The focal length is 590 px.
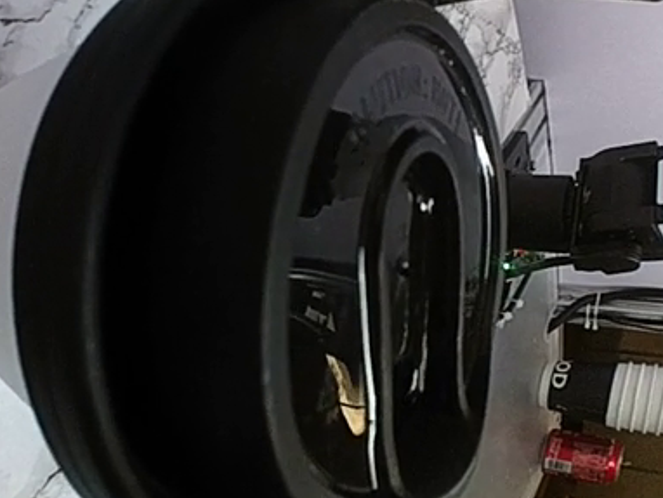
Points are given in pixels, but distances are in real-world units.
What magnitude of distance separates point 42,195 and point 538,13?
62.6cm

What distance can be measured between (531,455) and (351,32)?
0.746 m

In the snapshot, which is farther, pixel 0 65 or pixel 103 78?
pixel 0 65

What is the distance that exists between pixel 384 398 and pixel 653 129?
630 millimetres

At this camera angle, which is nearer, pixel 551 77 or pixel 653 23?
pixel 653 23

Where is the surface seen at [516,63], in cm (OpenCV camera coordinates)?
(16.6, -16.1, 48.3)

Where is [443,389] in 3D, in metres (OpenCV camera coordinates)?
(0.016, 0.020, 0.080)

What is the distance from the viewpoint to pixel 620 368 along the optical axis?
0.655 meters

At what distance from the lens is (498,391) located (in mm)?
527

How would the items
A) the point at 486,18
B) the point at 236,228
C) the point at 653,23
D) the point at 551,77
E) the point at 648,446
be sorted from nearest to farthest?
the point at 236,228
the point at 486,18
the point at 653,23
the point at 551,77
the point at 648,446

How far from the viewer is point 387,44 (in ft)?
0.204

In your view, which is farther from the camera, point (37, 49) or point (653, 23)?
point (653, 23)

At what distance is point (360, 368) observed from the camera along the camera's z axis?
0.062 metres

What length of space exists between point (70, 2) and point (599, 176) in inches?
14.66

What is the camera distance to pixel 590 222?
39.9 centimetres

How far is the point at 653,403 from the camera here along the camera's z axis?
61.3 cm

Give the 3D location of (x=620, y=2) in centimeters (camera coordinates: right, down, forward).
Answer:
(30.1, -24.3, 51.3)

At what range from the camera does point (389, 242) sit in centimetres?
6.5

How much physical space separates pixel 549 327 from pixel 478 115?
636 millimetres

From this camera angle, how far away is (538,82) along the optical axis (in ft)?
1.864

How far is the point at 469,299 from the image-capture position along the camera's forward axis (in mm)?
84

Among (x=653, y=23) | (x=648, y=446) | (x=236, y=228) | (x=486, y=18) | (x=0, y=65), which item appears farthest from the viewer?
(x=648, y=446)

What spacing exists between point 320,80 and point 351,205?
0.048 feet
